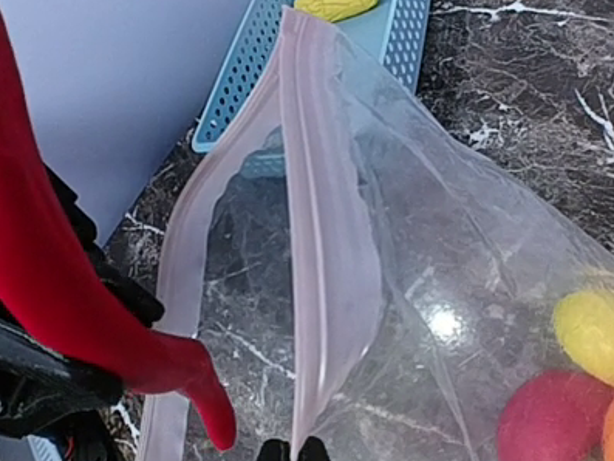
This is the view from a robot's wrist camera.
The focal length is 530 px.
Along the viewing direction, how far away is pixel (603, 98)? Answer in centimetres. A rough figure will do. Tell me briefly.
The camera is separated from pixel (603, 98) by 39 centimetres.
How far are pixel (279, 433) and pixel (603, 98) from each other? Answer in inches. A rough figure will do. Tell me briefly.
The direct distance between pixel (279, 433) and pixel (603, 98) works out to 15 inches.
